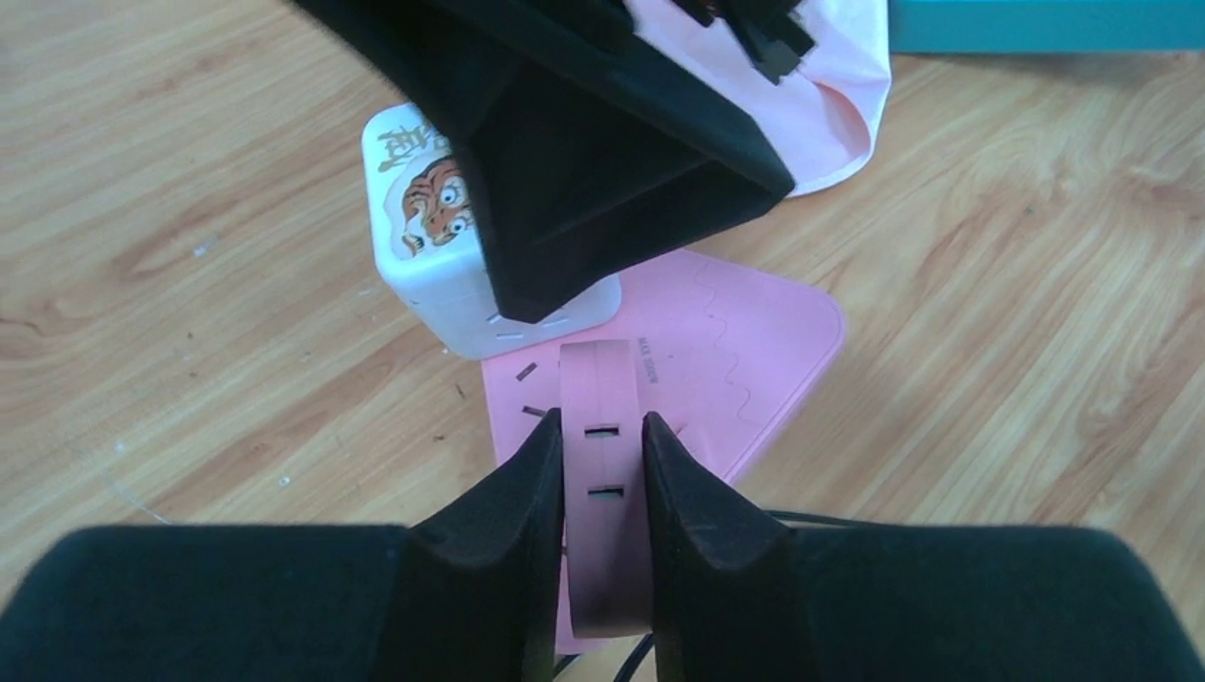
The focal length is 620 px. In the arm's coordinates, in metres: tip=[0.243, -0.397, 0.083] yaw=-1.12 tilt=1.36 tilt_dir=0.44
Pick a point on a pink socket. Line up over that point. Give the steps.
Pink socket: pixel (608, 560)
Going straight down, the gripper lands at: (610, 423)
Error right in the image ≈ 0.000 m
Error up in the image ≈ -0.035 m
Image right, in the arm's axes = (cos(yaw), sin(yaw)) = (cos(-1.12), sin(-1.12)) = (0.436, -0.900)
Image up, in the arm's axes = (-sin(yaw), cos(yaw)) = (0.900, 0.436)
Move = error right * image right + error up * image up = 0.000 * (0.436, -0.900) + (-0.035) * (0.900, 0.436) = (-0.032, -0.015) m
Target = tip + move = (0.243, -0.397) + (-0.032, -0.015) = (0.211, -0.412) m
Distance to move = sqrt((-0.032)^2 + (-0.015)^2) = 0.035 m
Lined up before the move (within 0.02 m)? 0.035 >= 0.02, so no
